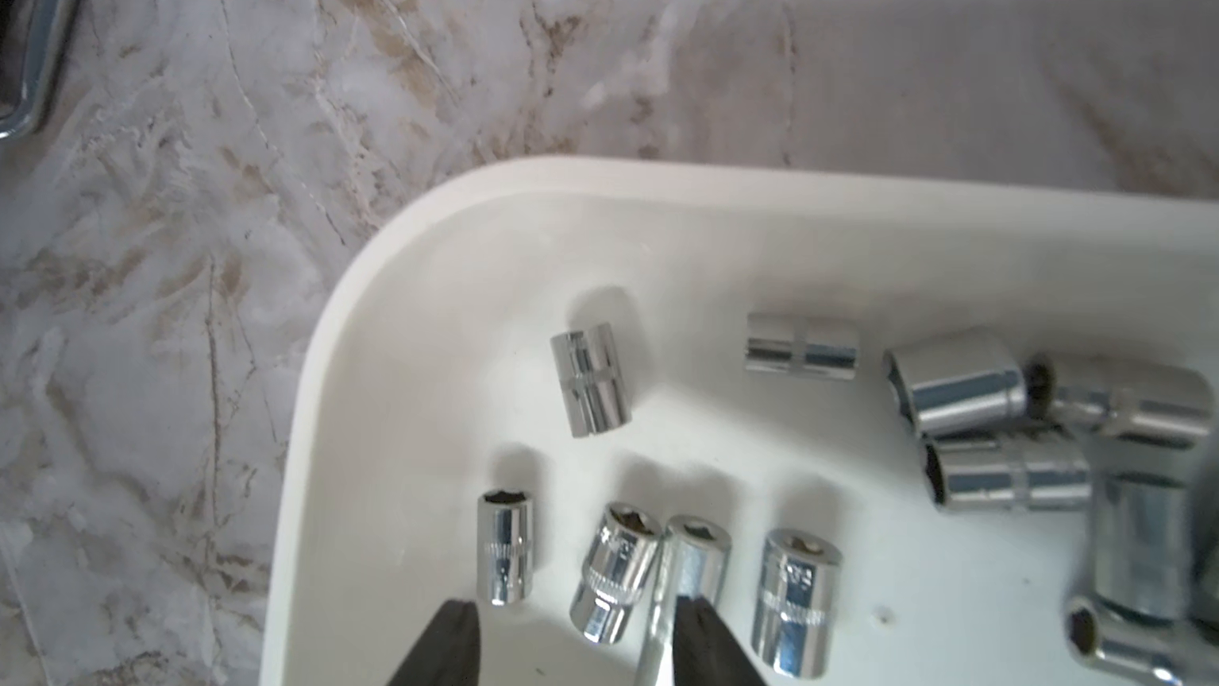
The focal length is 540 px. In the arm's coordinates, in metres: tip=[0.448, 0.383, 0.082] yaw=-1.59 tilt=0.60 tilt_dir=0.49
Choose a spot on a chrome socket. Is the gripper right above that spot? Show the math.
Chrome socket: at (623, 548)
Going straight down, the gripper lands at: (637, 542)
Gap right in the image ≈ -0.004 m
Gap up in the image ≈ -0.002 m
Image right, in the arm's axes = (cos(yaw), sin(yaw)) = (cos(-1.59), sin(-1.59)) = (-0.019, -1.000)
Image up, in the arm's axes = (-sin(yaw), cos(yaw)) = (1.000, -0.019)
Move = gap right × image right + gap up × image up = -0.004 × (-0.019, -1.000) + (-0.002) × (1.000, -0.019) = (-0.002, 0.004) m
Goal = tip + move = (0.448, 0.383) + (-0.002, 0.004) = (0.446, 0.387) m
Distance to move = √((-0.002)² + 0.004²) = 0.004 m
Lined up (within 0.02 m)? 0.004 < 0.02, so yes
